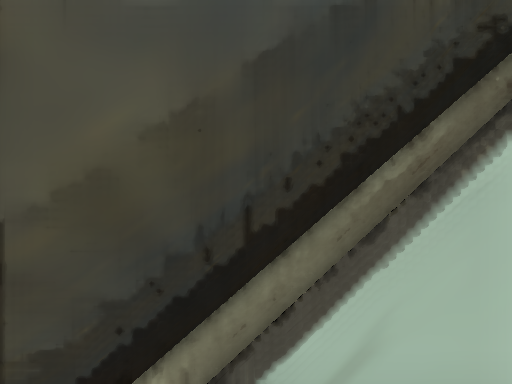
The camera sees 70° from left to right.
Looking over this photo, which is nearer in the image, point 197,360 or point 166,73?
point 166,73

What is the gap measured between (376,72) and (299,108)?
9.5 cm

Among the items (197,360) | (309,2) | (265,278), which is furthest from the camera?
(265,278)

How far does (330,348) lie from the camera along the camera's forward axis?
13.4 cm

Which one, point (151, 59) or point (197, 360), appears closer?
point (151, 59)

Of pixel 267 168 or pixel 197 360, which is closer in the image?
pixel 267 168

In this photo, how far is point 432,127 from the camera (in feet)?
3.294

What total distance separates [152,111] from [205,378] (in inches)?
29.53

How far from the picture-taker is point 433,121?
1011 mm

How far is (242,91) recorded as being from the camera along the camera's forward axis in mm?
159

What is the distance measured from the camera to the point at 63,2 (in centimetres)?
7.8

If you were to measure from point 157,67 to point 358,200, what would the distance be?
33.57 inches

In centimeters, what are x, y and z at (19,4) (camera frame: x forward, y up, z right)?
(7.2, 3.7, -4.7)

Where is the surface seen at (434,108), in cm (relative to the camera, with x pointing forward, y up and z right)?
(78.2, 17.8, 38.2)

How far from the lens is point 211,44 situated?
0.121 meters

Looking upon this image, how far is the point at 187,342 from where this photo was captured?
0.774 m

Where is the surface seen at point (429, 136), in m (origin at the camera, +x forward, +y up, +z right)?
(0.993, 0.151, 0.471)

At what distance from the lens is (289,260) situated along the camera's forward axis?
33.43 inches

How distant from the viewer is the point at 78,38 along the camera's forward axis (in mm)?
86

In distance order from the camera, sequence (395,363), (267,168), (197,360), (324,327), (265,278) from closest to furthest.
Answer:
(395,363) → (324,327) → (267,168) → (197,360) → (265,278)

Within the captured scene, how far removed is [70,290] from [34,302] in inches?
0.78

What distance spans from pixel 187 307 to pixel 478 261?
0.461 m

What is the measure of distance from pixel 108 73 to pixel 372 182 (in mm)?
899
